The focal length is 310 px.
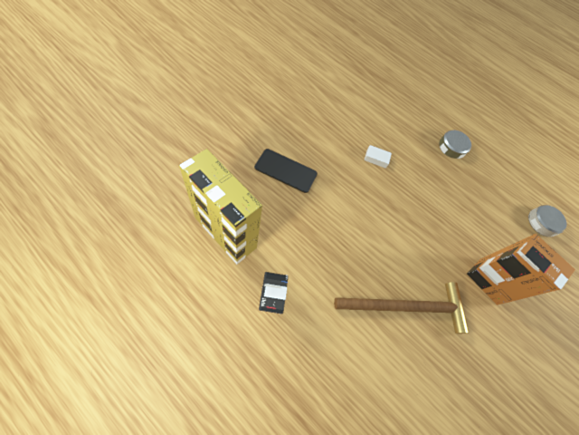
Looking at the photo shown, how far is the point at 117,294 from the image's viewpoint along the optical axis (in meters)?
0.64

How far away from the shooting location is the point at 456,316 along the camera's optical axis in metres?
0.70

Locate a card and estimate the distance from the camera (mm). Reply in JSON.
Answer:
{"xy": [273, 293], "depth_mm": 686}

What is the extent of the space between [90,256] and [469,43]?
143.5cm

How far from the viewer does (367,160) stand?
0.88 m

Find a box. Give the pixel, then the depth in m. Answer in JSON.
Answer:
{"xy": [223, 205], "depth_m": 0.524}

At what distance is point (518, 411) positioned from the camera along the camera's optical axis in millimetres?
651

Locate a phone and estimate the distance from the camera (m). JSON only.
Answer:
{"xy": [286, 170], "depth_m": 0.820}

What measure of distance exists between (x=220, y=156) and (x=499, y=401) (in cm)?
84.1

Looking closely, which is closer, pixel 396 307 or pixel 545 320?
pixel 396 307

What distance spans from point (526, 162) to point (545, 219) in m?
0.22

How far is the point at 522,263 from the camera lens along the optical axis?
0.63 meters

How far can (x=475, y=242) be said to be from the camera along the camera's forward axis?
0.81 m

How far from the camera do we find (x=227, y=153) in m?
0.83

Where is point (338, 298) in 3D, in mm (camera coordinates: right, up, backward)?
(107, -175, -679)

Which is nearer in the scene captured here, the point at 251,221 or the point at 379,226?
the point at 251,221

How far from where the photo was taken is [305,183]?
0.81 m

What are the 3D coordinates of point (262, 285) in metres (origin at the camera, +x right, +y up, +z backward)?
(-0.059, -0.148, -0.690)

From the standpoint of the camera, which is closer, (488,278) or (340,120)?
(488,278)

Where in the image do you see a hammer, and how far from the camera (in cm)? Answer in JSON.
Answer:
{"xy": [412, 306], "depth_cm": 69.1}

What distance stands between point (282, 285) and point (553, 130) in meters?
1.06
